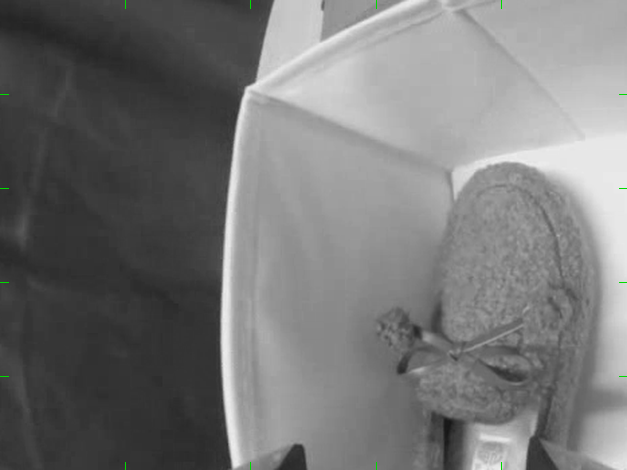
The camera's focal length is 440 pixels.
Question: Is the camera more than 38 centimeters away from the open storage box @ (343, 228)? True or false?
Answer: False.

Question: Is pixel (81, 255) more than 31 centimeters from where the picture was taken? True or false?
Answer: True.

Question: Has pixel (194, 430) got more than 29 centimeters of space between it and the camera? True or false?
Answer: True.

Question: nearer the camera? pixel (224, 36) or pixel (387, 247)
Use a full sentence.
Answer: Depth-wise, of pixel (224, 36) and pixel (387, 247), the nearer is pixel (387, 247).

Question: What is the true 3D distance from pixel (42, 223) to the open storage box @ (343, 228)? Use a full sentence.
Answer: The actual distance between pixel (42, 223) and the open storage box @ (343, 228) is close to 48.8 centimeters.

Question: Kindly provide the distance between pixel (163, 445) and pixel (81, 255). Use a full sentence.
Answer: Between pixel (163, 445) and pixel (81, 255), the distance is 31.6 centimeters.

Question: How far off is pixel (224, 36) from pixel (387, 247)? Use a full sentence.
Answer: Between pixel (387, 247) and pixel (224, 36), the distance is 63.2 centimeters.

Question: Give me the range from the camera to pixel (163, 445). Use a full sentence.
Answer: The range from the camera to pixel (163, 445) is 53.9 centimeters.

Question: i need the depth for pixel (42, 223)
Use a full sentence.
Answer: In this image, the depth of pixel (42, 223) is roughly 50.8 centimeters.

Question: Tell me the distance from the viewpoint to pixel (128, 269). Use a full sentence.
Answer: By my estimate, pixel (128, 269) is 56.8 centimeters from the camera.

